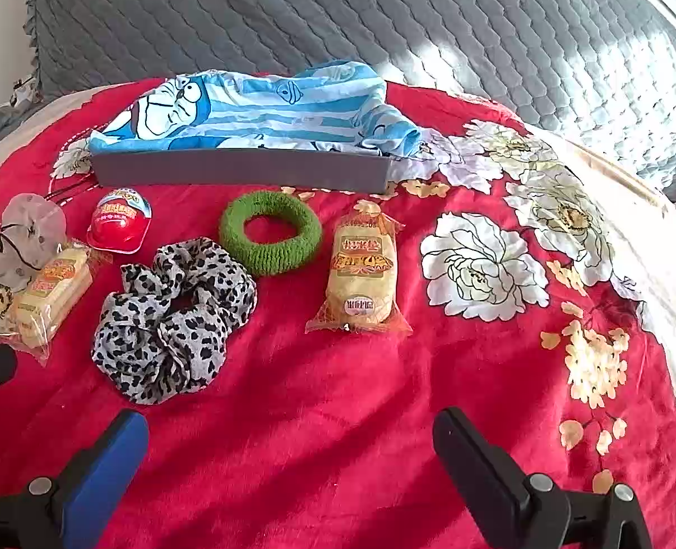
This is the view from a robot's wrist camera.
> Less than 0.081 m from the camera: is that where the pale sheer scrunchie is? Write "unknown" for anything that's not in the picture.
No.
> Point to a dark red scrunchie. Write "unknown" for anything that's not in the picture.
unknown
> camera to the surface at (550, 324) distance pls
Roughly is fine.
0.20 m.
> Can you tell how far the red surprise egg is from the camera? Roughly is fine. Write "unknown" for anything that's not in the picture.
0.22 m.
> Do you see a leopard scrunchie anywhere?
Yes.
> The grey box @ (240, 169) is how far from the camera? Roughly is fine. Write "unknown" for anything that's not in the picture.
0.29 m.
